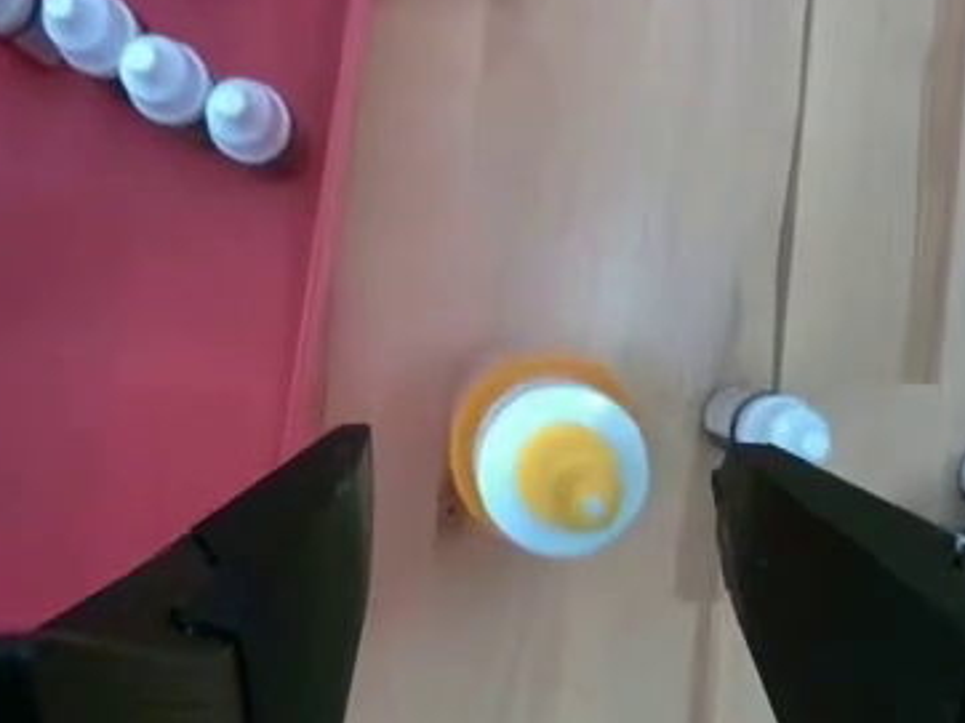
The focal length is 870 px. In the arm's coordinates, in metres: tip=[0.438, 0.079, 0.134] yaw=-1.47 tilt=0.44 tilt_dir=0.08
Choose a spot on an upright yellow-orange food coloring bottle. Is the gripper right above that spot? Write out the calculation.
Upright yellow-orange food coloring bottle: pixel (547, 462)
Spot straight below the gripper: (544, 458)
Gap right in the image ≈ 0.001 m
Gap up in the image ≈ 0.000 m
Image right, in the arm's axes = (cos(yaw), sin(yaw)) = (cos(-1.47), sin(-1.47)) = (0.101, -0.995)
Image up, in the arm's axes = (-sin(yaw), cos(yaw)) = (0.995, 0.101)
Move = gap right · image right + gap up · image up = 0.001 · (0.101, -0.995) + 0.000 · (0.995, 0.101) = (0.000, -0.001) m
Target = tip + move = (0.438, 0.079) + (0.000, -0.001) = (0.438, 0.078) m
Distance to move = √(0.000² + (-0.001)²) = 0.001 m
Lined up (within 0.02 m)? 0.001 < 0.02, so yes
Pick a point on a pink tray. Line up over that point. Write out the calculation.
Pink tray: pixel (17, 417)
Spot straight below the gripper: (544, 458)
Gap right in the image ≈ -0.129 m
Gap up in the image ≈ 0.004 m
Image right, in the arm's axes = (cos(yaw), sin(yaw)) = (cos(-1.47), sin(-1.47)) = (0.101, -0.995)
Image up, in the arm's axes = (-sin(yaw), cos(yaw)) = (0.995, 0.101)
Move = gap right · image right + gap up · image up = -0.129 · (0.101, -0.995) + 0.004 · (0.995, 0.101) = (-0.009, 0.129) m
Target = tip + move = (0.438, 0.079) + (-0.009, 0.129) = (0.429, 0.208) m
Distance to move = √((-0.009)² + 0.129²) = 0.129 m
Lined up before moving (within 0.02 m)? 0.129 ≥ 0.02, so no
